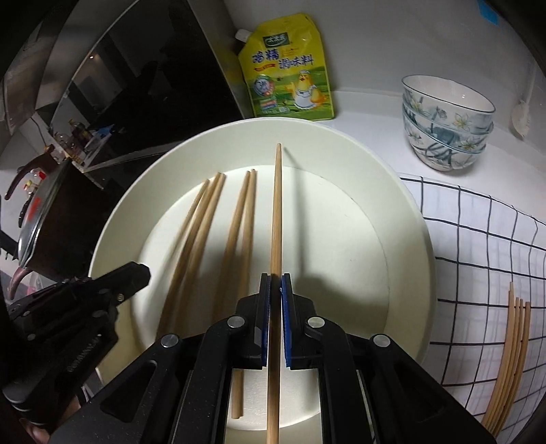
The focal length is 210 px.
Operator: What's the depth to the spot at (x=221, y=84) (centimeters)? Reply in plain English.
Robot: The spot at (x=221, y=84) appears at a camera distance of 22.7 cm.
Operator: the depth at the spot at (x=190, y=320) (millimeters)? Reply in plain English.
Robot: The camera sees the spot at (x=190, y=320) at a depth of 166 mm.
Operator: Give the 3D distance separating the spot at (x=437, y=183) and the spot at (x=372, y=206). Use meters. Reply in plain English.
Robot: The real-world distance between the spot at (x=437, y=183) and the spot at (x=372, y=206) is approximately 0.098 m.
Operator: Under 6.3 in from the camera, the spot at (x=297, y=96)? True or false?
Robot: false
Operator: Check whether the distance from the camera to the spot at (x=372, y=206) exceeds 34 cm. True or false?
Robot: false
